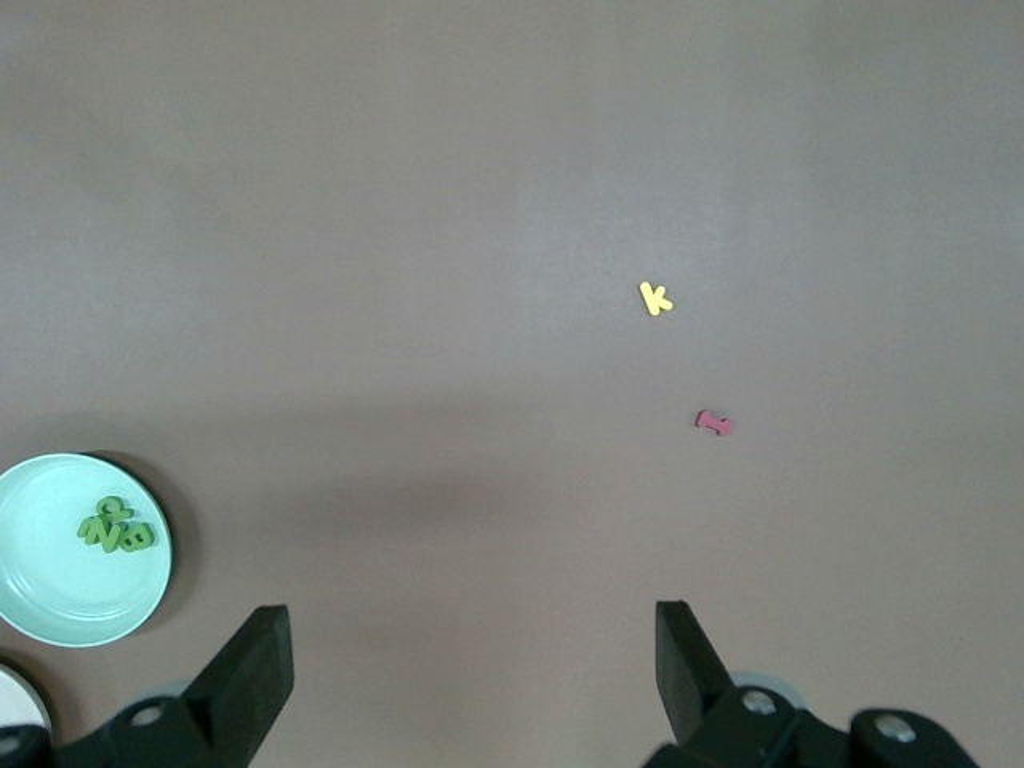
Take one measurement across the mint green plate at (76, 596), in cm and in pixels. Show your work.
Actual size ≈ 19.4 cm
Opposite edges: (85, 456), (85, 645)
Size in the image = 645 - 456 = 189 px
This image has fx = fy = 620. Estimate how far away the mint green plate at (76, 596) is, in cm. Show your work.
Distance from the camera = focal length × actual size / size in the image = 620 × 19.4 / 189 = 63.6 cm
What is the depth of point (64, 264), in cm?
60.5
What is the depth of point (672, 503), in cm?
62.3
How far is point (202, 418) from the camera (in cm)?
62.0
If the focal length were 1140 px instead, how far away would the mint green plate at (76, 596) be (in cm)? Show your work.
Distance from the camera = focal length × actual size / size in the image = 1140 × 19.4 / 189 = 117.0 cm
